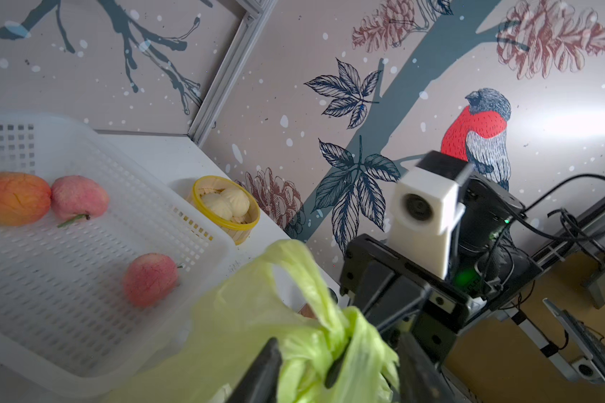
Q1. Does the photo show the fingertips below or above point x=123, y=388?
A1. In the photo, the fingertips are above point x=123, y=388.

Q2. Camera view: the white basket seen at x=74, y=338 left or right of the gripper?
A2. I'm going with left.

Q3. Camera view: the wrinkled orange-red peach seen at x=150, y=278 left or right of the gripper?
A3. I'm going with left.

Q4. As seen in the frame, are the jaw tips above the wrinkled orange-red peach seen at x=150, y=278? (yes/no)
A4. No.

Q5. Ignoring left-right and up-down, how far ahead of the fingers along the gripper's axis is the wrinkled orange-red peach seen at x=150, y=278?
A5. It's 0.198 m.

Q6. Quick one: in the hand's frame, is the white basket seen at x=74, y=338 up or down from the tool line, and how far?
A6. The gripper should go 0.172 m down.

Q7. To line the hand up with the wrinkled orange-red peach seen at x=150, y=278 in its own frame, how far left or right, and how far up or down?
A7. Shift 0.261 m left and 0.146 m down.

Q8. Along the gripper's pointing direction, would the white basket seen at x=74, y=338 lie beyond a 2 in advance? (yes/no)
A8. yes

